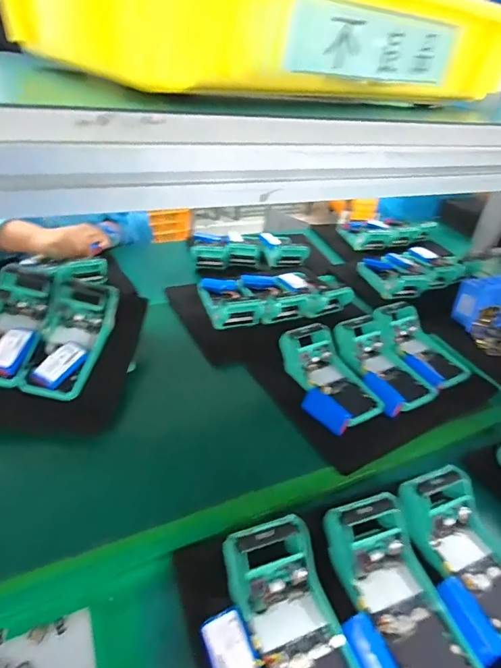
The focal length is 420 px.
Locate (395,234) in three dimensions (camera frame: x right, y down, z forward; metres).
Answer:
(0.392, -0.270, 1.124)

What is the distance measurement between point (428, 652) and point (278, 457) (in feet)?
1.049

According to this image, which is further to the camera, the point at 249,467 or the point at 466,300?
the point at 466,300

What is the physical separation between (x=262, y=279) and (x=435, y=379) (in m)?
0.387

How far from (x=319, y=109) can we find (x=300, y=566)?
1.393 feet

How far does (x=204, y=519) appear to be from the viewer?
1.555 ft

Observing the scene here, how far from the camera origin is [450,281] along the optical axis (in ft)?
3.128

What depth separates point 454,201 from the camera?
1.463 m

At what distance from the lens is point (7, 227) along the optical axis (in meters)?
0.800

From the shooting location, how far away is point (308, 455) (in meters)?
0.635

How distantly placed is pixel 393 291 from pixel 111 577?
70.4 centimetres

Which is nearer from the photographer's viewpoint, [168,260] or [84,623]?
[84,623]

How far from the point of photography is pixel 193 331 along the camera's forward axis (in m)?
0.905

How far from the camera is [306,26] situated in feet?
0.896

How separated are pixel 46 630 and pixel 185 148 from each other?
1.385ft

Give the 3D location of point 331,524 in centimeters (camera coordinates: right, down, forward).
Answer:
(8.2, 19.5, 42.4)

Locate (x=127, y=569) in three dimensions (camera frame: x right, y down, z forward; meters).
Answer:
(-0.127, 0.243, 0.428)

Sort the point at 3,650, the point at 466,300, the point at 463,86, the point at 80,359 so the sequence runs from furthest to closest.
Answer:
the point at 466,300 → the point at 80,359 → the point at 463,86 → the point at 3,650

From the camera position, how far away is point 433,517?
0.452 m

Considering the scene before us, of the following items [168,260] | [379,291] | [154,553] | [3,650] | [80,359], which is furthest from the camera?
[168,260]

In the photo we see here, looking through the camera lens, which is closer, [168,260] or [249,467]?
[249,467]

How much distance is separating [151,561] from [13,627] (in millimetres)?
128

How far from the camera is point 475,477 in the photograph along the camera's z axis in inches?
22.12
